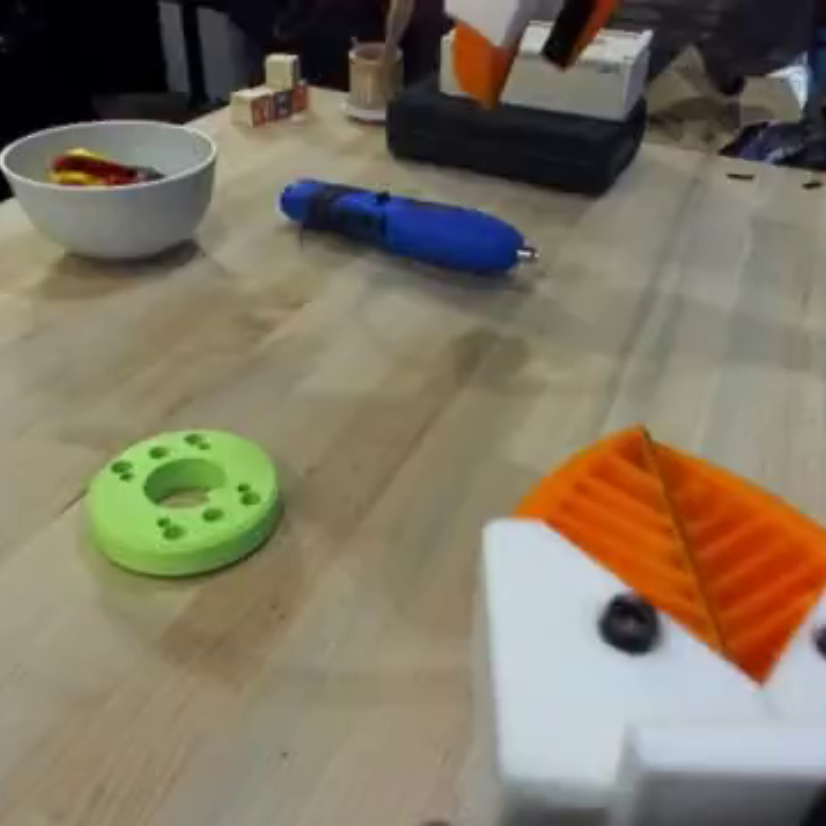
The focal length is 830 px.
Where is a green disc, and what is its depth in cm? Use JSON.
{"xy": [182, 494], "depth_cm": 41.9}
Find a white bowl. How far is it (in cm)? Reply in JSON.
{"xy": [115, 221], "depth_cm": 57.7}
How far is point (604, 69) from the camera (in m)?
0.776
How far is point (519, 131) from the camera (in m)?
0.784
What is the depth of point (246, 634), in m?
0.354
